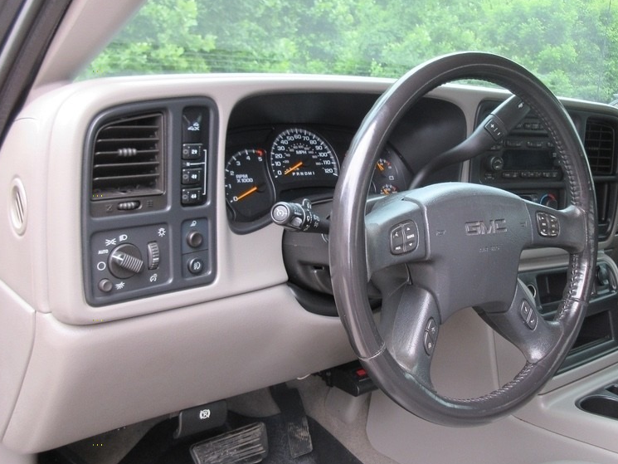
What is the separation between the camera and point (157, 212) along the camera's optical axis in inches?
51.6

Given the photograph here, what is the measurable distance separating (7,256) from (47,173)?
245 mm

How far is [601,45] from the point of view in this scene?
2.50 metres

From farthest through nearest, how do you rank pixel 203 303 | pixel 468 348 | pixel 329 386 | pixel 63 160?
pixel 329 386 > pixel 468 348 > pixel 203 303 > pixel 63 160

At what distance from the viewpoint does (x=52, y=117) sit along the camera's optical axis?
3.99 ft

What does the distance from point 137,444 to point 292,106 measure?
122 centimetres

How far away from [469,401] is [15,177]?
0.91 m

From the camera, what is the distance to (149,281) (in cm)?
132

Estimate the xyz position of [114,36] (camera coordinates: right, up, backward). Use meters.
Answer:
(-0.36, 0.36, -1.30)

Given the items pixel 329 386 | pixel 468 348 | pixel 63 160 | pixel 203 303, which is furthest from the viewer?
pixel 329 386

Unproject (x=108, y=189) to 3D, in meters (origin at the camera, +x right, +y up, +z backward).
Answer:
(-0.36, 0.08, -1.27)

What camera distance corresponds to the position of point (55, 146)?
119 centimetres

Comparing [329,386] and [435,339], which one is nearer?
[435,339]

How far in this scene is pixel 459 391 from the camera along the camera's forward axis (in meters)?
1.96

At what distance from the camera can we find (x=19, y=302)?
131 cm

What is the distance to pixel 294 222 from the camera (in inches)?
46.2

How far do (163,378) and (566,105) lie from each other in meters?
1.35

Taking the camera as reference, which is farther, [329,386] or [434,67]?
[329,386]

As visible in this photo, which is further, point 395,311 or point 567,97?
point 567,97

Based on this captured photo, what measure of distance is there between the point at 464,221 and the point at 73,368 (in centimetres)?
76

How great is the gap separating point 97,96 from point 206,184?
262 mm

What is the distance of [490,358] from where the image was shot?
184 centimetres

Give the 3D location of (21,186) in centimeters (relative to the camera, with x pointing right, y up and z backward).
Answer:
(-51, 8, -127)
